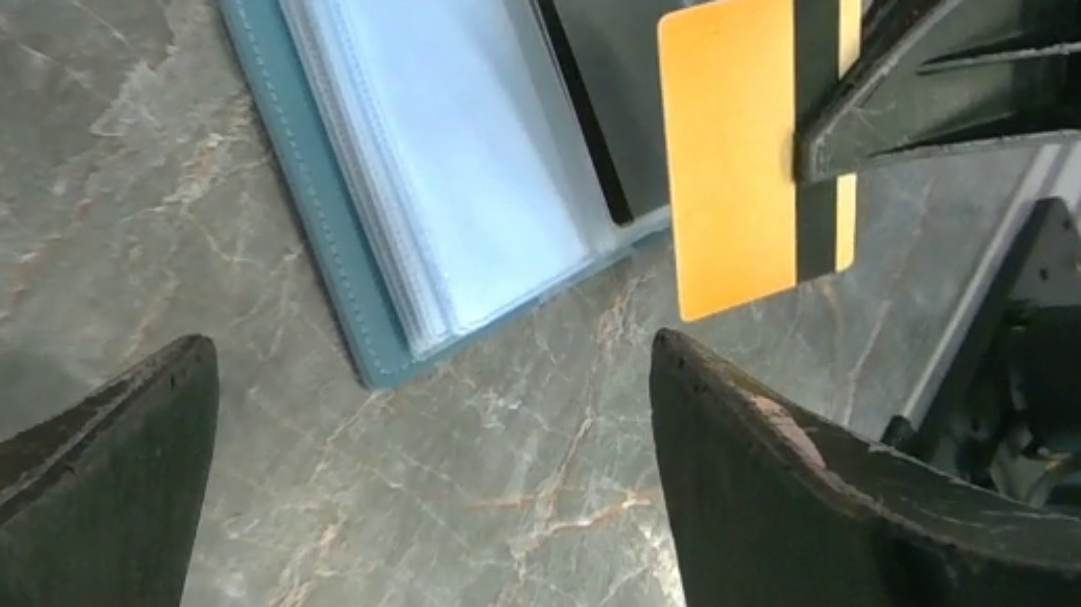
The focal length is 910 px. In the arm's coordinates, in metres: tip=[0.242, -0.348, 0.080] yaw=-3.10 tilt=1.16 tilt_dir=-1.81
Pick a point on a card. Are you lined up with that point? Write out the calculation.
Card: pixel (756, 46)
Where the gripper would land, going straight down: (267, 375)
Offset right in the image ≈ 0.092 m
Offset up in the image ≈ 0.076 m
Image right, in the arm's axes = (cos(yaw), sin(yaw)) = (cos(-3.10), sin(-3.10)) = (-0.999, -0.042)
Image up, in the arm's axes = (-sin(yaw), cos(yaw)) = (0.042, -0.999)
Move = offset right × image right + offset up × image up = 0.092 × (-0.999, -0.042) + 0.076 × (0.042, -0.999) = (-0.089, -0.080) m
Target = tip + move = (0.242, -0.348) + (-0.089, -0.080) = (0.153, -0.428) m
Distance to move = √((-0.089)² + (-0.080)²) = 0.120 m
Lined up (within 0.02 m)? 0.120 ≥ 0.02, so no
